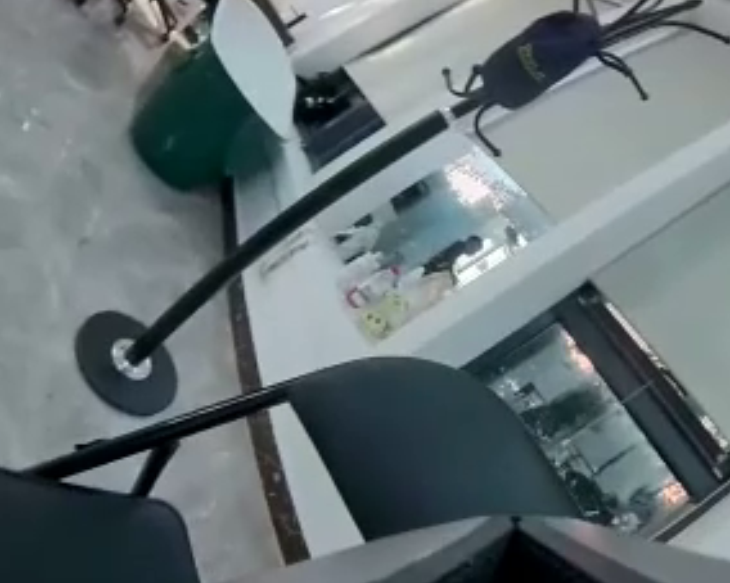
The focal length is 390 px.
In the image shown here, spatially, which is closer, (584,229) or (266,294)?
(584,229)

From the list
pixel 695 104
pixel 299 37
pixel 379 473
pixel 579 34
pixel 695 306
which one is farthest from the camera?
pixel 299 37

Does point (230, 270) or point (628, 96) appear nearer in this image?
point (230, 270)

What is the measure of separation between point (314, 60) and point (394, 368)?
3092mm

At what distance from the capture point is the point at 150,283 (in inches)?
50.78

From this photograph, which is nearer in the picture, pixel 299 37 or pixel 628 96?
pixel 628 96

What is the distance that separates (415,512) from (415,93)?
2.32 metres

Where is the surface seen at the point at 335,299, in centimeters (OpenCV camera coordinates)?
(-9.7, 2.5, 132.1)

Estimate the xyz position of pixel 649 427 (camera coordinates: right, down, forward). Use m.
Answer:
(0.766, 0.386, 0.836)

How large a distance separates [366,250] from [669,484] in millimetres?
1426

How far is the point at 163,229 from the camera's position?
1.53 metres

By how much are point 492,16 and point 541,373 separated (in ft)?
8.28

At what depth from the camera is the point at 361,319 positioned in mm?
1338

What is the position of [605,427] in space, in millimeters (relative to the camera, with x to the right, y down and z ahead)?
(693, 413, 953)

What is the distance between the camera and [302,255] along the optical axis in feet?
4.99

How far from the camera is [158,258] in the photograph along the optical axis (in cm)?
140.3

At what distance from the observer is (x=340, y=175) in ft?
2.78

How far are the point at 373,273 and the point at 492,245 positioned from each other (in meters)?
0.56

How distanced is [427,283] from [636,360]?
772 mm

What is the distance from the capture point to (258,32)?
2085mm

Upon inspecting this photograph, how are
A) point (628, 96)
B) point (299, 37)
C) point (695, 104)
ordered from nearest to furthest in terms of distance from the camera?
point (695, 104), point (628, 96), point (299, 37)

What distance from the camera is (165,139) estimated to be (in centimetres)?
163.7

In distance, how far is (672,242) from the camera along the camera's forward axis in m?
0.95
